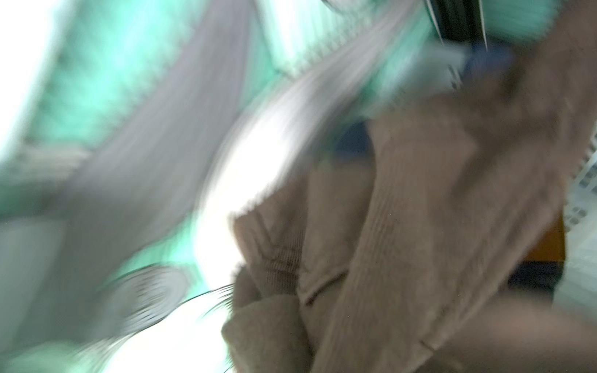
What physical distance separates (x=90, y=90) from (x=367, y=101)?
0.834ft

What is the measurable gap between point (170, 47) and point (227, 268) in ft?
0.84

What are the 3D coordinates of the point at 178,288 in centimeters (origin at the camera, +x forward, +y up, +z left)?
(32.8, -12.2, 15.1)

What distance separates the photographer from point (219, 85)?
0.21 m

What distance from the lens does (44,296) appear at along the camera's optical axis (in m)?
0.25

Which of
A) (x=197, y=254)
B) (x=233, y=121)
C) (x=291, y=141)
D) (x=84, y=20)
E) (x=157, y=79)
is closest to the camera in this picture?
(x=84, y=20)

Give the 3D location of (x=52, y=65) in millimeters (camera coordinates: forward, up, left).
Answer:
(163, 67, 145)

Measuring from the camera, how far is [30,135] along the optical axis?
0.578ft

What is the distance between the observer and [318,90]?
0.855 ft

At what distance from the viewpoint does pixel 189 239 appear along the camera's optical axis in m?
0.29

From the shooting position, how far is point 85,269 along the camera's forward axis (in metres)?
0.25

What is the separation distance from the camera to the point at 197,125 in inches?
8.88

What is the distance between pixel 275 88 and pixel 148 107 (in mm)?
104

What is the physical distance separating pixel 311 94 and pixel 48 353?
38.1 cm

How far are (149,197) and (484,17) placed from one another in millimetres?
363

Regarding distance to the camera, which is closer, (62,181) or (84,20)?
(84,20)

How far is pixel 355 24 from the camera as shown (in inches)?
9.36

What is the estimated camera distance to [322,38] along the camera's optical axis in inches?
9.10

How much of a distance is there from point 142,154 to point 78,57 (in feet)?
0.23

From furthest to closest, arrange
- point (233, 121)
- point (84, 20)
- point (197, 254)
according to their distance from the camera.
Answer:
point (197, 254) > point (233, 121) > point (84, 20)

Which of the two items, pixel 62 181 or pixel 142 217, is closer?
pixel 62 181

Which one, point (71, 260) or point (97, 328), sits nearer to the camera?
point (71, 260)

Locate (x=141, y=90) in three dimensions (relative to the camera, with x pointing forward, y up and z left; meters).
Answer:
(0.193, 0.065, 0.113)
